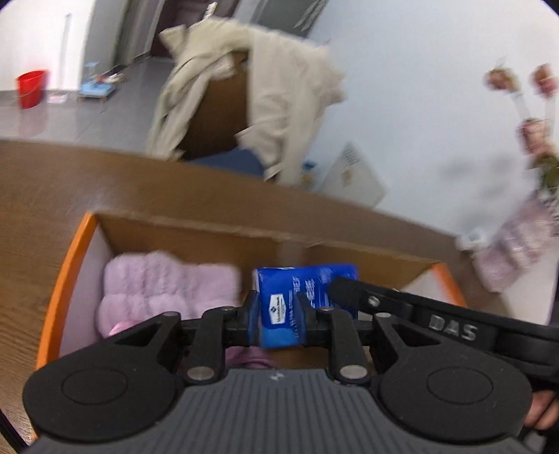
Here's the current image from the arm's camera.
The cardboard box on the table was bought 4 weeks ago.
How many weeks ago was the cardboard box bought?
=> The cardboard box was bought 4 weeks ago.
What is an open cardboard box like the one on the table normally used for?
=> It is normally used for storing or carrying things.
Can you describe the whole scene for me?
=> A black gripper is in front of an open cardboard box on a brown table, with fluffy pink material and a blue item inside the box. Behind the table, pale fabric is draped over what looks like a chair. Blurry pink and orange flower-like shapes show at the right.
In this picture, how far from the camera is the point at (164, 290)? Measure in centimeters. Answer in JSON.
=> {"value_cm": 14.8}
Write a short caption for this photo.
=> A black gripper reaches over an open box of soft items on a brown table.
